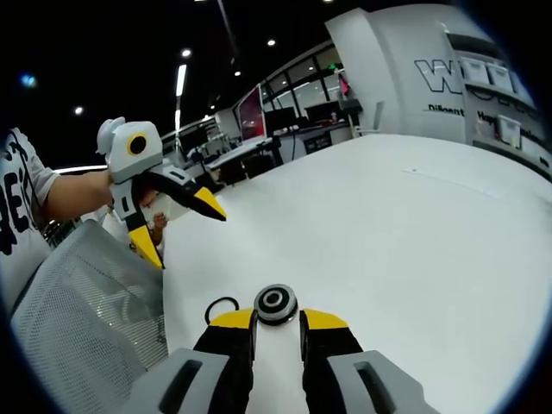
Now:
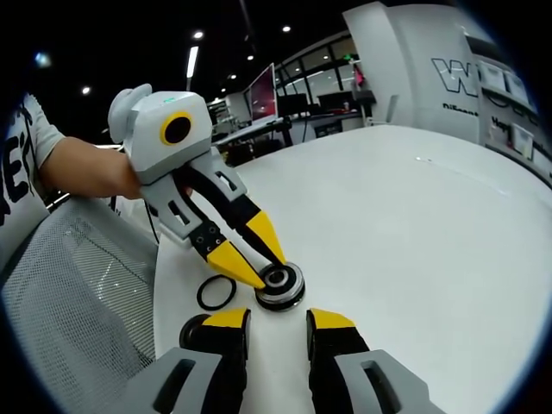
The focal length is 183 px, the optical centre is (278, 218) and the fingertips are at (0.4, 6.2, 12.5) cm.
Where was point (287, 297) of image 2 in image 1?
[283, 314]
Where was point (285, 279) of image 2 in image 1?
[279, 299]
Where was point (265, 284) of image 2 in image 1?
[263, 304]
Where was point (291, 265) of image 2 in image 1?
[285, 287]
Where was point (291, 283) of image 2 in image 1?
[285, 302]
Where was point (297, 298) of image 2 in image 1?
[291, 314]
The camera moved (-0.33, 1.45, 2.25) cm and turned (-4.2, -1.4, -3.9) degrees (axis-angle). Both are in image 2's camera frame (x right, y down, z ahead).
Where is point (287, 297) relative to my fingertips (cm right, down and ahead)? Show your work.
Match in image 1: (283, 314)
Lens distortion: small
With the camera's turn undone = (283, 314) rotated by (4.2, 1.4, 3.9) degrees = (281, 298)
Shift in x = 281 - 287 = -6 px, too small to triangulate
Estimated depth ~ 12.6 cm
Right of the camera ~ 0.7 cm
Down from the camera ~ 5.9 cm
From the fingertips = (right, down, depth) - fingertips = (0.7, 5.9, 12.6) - (0.4, 6.2, 12.5) = (0.3, -0.3, 0.1) cm
Would closing now pinch that exact spot? yes
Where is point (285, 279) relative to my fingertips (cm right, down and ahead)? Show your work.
Match in image 1: (279, 299)
Lens distortion: small
With the camera's turn undone = (279, 299) rotated by (4.2, 1.4, 3.9) degrees = (278, 283)
Shift in x = 278 - 285 = -7 px, too small to triangulate
Estimated depth ~ 13.6 cm
Right of the camera ~ 0.5 cm
Down from the camera ~ 4.7 cm
From the fingertips = (right, down, depth) - fingertips = (0.5, 4.7, 13.6) - (0.4, 6.2, 12.5) = (0.1, -1.5, 1.1) cm
Would closing now pinch that exact spot? maybe
